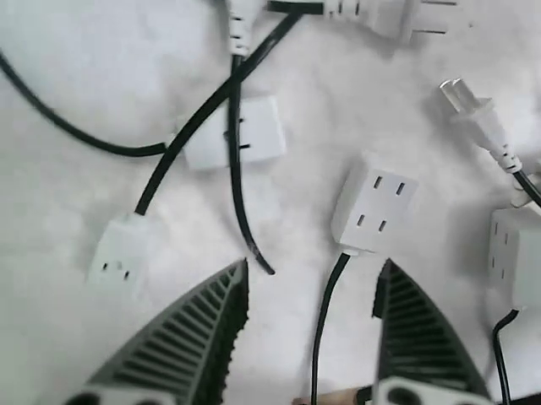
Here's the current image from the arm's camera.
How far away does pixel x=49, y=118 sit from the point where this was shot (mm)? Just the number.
181
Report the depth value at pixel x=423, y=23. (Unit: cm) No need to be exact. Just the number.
15
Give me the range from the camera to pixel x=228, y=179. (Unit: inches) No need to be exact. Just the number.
8
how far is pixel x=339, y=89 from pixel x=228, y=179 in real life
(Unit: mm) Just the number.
68
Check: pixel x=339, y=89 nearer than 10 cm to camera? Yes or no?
no
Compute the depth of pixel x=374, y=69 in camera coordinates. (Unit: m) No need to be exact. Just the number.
0.17
